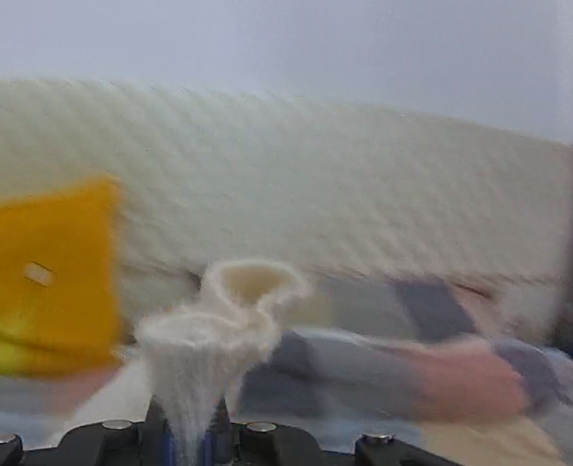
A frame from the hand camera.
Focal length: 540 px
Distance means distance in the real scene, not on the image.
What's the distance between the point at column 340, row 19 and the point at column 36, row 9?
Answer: 26.1 inches
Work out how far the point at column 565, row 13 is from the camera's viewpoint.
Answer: 51.9 inches
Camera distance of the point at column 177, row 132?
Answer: 40.8 inches
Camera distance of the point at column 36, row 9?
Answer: 39.2 inches
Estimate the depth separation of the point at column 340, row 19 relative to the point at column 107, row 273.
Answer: 8.6 inches
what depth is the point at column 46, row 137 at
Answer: 37.9 inches
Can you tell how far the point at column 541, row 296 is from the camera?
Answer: 52.8 inches
